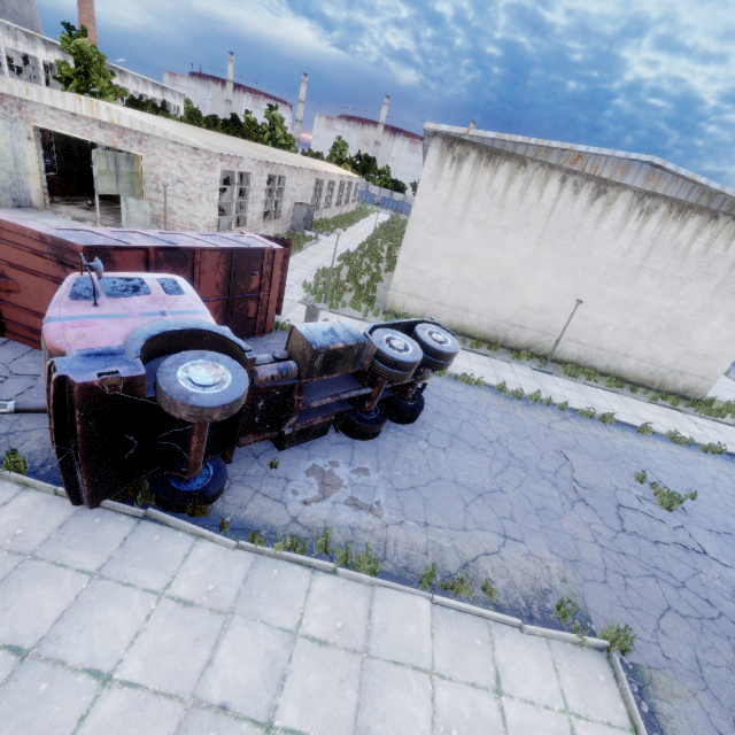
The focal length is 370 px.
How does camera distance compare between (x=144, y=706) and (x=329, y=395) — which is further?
(x=329, y=395)

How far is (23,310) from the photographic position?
8.81m

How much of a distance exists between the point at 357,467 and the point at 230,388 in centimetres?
405

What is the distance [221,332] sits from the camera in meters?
6.17

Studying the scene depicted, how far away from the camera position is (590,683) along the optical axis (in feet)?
18.5

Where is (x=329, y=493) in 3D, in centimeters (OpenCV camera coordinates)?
(-80, 261, 762)

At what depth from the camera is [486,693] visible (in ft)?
17.0

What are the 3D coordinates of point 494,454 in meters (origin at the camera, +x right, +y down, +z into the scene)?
(3.55, 2.42, 10.27)

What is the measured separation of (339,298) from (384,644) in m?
15.1

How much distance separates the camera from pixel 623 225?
50.5ft

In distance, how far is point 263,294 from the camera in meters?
12.2

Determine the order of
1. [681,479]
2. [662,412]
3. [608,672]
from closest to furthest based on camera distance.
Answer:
[608,672]
[681,479]
[662,412]

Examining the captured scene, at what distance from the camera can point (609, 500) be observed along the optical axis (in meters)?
9.66

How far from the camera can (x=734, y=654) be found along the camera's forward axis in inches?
263

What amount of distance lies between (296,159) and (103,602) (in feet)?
129

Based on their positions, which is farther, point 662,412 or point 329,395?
point 662,412

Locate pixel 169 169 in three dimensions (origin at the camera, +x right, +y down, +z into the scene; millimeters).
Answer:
(-9653, -9653, 17906)

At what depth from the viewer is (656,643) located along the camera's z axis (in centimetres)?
648

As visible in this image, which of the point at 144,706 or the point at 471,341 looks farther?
the point at 471,341

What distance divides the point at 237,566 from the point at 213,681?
1499mm

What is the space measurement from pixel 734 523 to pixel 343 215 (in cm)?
4956

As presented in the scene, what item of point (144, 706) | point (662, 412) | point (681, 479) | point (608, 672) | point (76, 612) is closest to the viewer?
point (144, 706)

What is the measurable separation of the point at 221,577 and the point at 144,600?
1014 mm
